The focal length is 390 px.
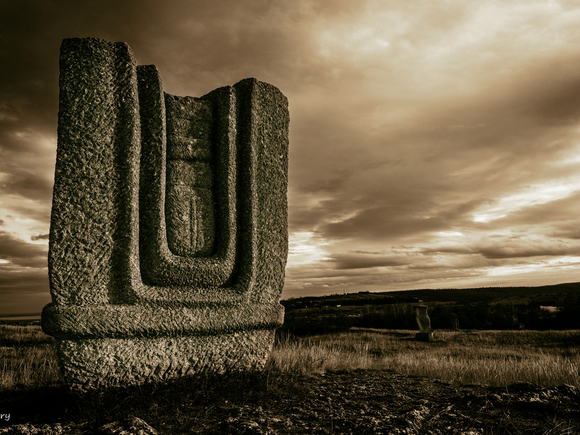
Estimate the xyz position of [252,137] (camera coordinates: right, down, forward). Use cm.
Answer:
(-39, -83, 404)

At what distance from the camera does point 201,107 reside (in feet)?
13.5

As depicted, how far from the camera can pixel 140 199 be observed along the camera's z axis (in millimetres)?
3520

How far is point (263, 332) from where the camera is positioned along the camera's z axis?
3.83 metres

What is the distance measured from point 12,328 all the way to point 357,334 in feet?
45.9

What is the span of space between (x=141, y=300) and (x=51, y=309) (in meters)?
0.64

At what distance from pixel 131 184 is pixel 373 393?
2756 mm

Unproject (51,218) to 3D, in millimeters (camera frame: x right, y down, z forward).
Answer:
(-1932, 11, 3168)

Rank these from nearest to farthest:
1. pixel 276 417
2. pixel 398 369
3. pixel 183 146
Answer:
pixel 276 417, pixel 183 146, pixel 398 369

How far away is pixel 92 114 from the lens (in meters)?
3.39

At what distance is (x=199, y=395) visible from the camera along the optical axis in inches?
125

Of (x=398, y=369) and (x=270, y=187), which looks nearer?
(x=270, y=187)

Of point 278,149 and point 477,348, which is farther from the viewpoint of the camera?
point 477,348

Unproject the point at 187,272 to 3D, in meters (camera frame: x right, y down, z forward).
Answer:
(-0.93, 0.50, 3.54)

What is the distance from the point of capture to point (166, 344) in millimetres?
3318

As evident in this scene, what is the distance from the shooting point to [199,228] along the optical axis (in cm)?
378

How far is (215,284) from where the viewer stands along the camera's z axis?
145 inches

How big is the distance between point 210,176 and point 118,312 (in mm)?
1543

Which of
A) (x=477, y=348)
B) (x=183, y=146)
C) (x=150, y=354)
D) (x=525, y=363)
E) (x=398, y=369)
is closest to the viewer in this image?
(x=150, y=354)

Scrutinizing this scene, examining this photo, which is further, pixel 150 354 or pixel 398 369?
pixel 398 369

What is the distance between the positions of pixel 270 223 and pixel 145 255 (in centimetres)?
125

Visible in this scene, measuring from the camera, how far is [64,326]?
2.94m

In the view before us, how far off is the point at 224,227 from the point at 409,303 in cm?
3585
